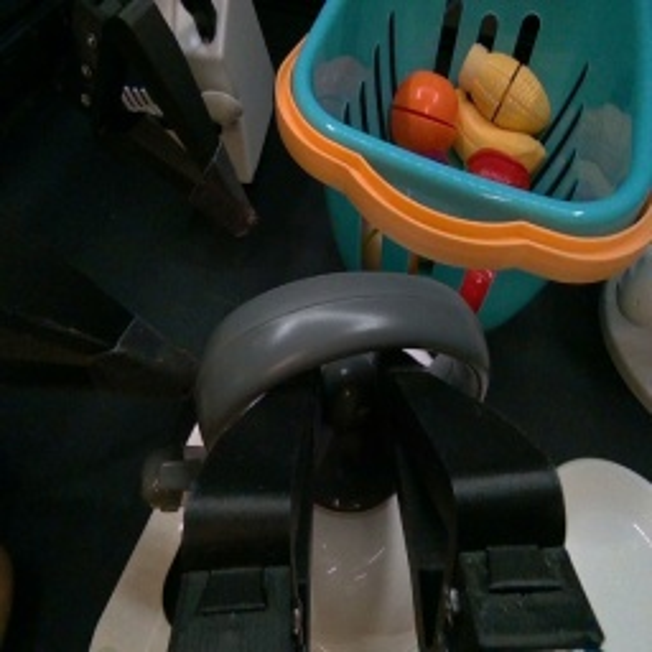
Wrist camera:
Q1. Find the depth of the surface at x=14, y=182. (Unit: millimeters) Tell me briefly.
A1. The range from the camera to the surface at x=14, y=182 is 380 mm.

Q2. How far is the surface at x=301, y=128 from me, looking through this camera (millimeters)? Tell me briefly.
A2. Along the camera's viewing axis, the surface at x=301, y=128 is 195 mm out.

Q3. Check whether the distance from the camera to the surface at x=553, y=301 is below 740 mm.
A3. yes

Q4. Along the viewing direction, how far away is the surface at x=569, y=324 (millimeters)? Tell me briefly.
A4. The estimated depth of the surface at x=569, y=324 from the camera is 292 mm.

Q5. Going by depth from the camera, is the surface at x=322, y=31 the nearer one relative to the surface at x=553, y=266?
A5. no

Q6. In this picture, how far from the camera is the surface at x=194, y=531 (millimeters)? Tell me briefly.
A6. From where the picture was taken, the surface at x=194, y=531 is about 70 mm away.

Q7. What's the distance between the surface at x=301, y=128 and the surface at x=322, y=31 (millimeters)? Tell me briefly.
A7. As the crow flies, the surface at x=301, y=128 to the surface at x=322, y=31 is 65 mm.

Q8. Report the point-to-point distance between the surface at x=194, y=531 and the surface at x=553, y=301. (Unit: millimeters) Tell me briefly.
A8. The surface at x=553, y=301 lies at a distance from the surface at x=194, y=531 of about 306 mm.

